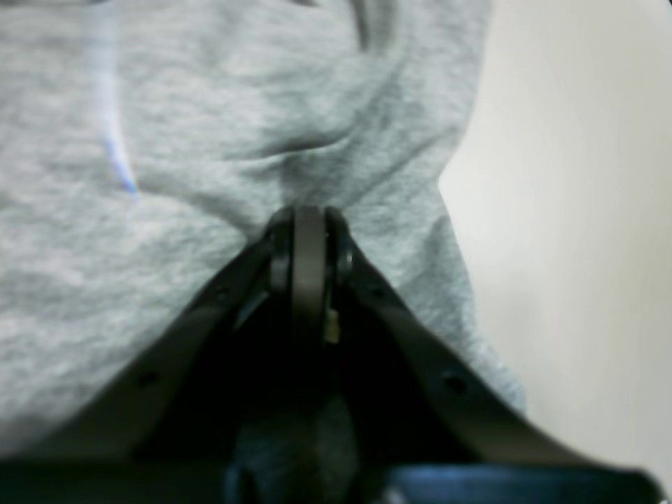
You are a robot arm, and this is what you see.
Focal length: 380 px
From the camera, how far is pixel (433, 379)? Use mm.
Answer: Looks like 64mm.
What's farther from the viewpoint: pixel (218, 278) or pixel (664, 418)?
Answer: That's pixel (664, 418).
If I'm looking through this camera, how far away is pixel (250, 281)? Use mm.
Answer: 88mm, roughly.
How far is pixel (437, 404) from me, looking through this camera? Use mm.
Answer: About 59mm.
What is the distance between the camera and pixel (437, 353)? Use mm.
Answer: Pixel (437, 353) sits about 70mm away.
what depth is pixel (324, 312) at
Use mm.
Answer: I'd estimate 96mm.
